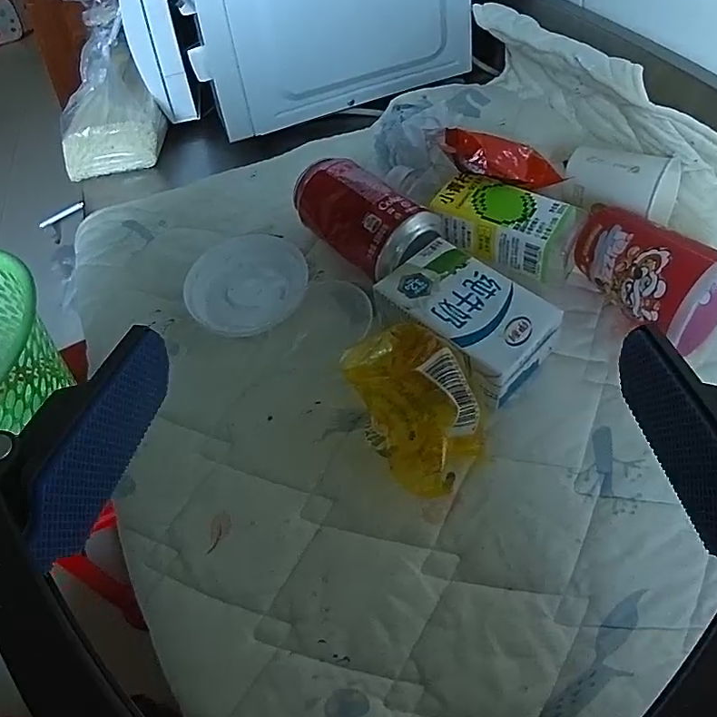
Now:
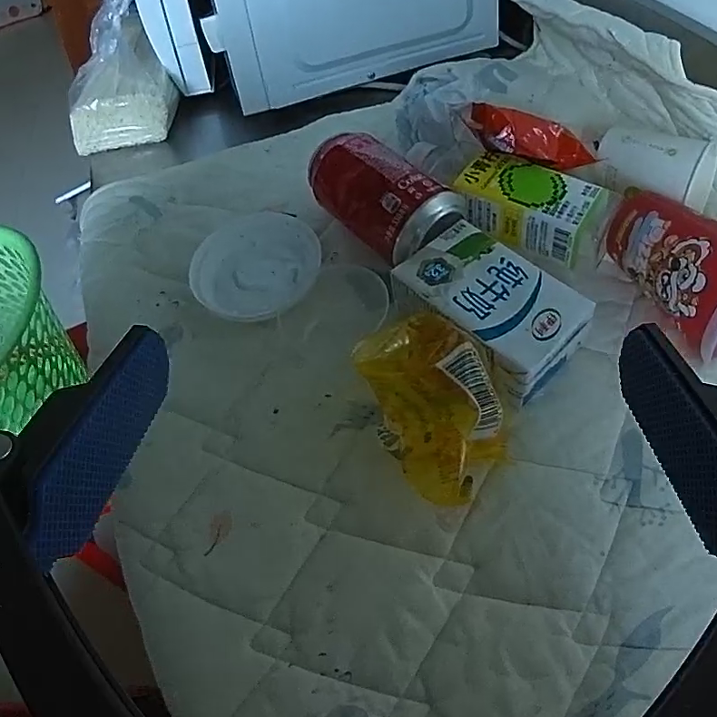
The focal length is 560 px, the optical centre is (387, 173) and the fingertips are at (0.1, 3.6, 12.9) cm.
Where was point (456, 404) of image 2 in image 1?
[437, 404]
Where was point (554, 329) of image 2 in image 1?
[525, 336]
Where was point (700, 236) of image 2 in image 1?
[660, 246]
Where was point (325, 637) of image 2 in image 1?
[322, 625]
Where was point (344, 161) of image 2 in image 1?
[327, 184]
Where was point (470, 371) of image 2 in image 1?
[449, 373]
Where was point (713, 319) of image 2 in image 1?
[673, 322]
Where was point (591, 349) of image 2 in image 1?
[561, 354]
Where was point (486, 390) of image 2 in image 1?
[463, 391]
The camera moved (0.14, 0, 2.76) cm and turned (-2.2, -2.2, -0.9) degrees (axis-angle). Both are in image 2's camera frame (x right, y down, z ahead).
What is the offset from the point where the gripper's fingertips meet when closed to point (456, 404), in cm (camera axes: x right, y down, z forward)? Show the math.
Same point in image 1: (437, 404)
Lens distortion: significant, but it mostly cancels in the depth
Corrected for the turn = (437, 404) rotated by (2.2, 2.2, 0.9) degrees = (454, 381)
Shift in y = 381 - 404 = -23 px
Pixels from centre = 381 - 173 = 208 px
Depth = (focal length · move down - pixels from centre · move ahead) / shift = (560 · 0 - 208 · 2.76) / (-23) = (0 - 574.08) / (-23) = -574.08 / (-23) = 25.0 cm
Right of the camera ≈ 3.3 cm
Down from the camera ≈ 11.0 cm
From the fingertips = (right, down, depth) - fingertips = (3.3, 11.0, 25.0) - (0.1, 3.6, 12.9) = (3.2, 7.4, 12.1) cm
Between the fingers? no
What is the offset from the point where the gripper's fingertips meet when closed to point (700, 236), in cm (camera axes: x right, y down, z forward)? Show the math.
Same point in image 1: (660, 246)
Lens distortion: too large to triangulate
Depth by eye ≈ 29.1 cm
Right of the camera ≈ 18.4 cm
Down from the camera ≈ 3.7 cm
From the fingertips = (right, down, depth) - fingertips = (18.4, 3.7, 29.1) - (0.1, 3.6, 12.9) = (18.3, 0.1, 16.2) cm
Between the fingers? no
